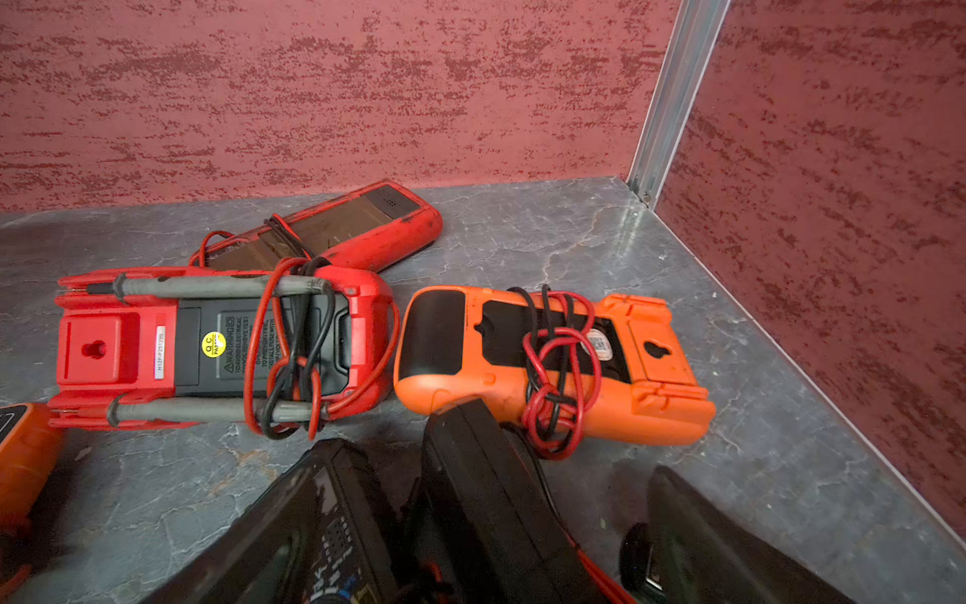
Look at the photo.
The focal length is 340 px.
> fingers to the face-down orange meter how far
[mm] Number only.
81
